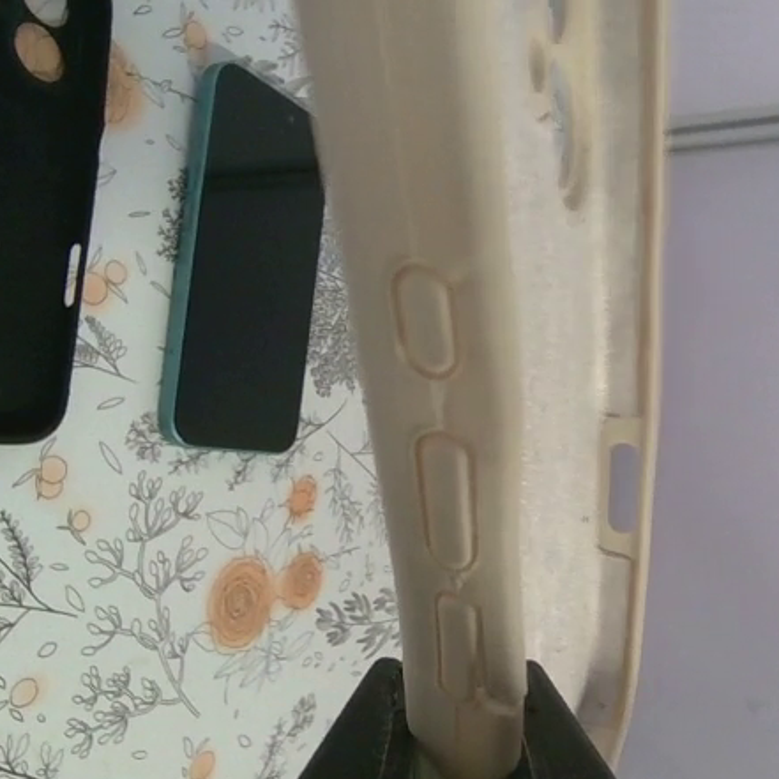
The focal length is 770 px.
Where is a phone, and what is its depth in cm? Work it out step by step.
Position in the image: (257, 202)
Endpoints: (224, 449), (268, 83)
Span in the image = √((268 - 224)² + (449 - 83)²) = 369 px
Actual span ≈ 14.8 cm
Depth = focal length × actual span / span in the image = 770 × 14.8 / 369 = 30.9 cm
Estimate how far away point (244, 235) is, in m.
0.300
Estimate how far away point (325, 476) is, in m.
0.369
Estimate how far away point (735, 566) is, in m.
0.758
